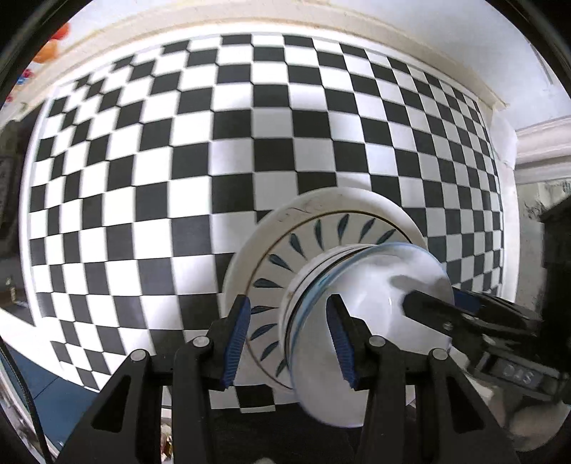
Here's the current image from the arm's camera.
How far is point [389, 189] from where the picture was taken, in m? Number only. 0.222
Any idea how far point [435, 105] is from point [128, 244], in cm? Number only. 45.9
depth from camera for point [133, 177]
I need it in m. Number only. 0.174
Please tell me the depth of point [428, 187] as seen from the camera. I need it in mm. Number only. 234
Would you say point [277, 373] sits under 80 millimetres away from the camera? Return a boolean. False
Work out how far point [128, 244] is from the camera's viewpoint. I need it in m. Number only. 0.175
